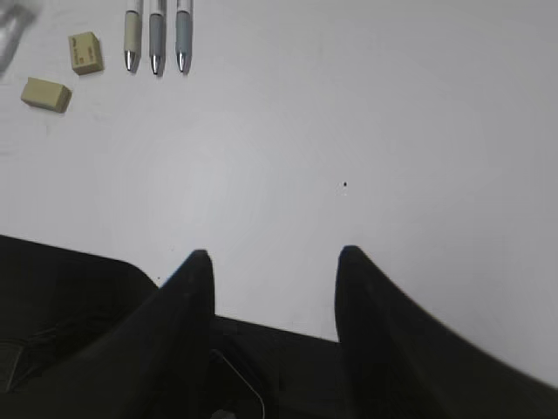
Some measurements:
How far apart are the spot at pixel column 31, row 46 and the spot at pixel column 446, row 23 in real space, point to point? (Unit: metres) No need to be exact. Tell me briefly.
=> Close to 0.35 m.
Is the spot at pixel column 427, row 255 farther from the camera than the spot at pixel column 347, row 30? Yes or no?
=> no
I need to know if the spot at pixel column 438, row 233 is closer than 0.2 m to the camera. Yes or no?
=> no
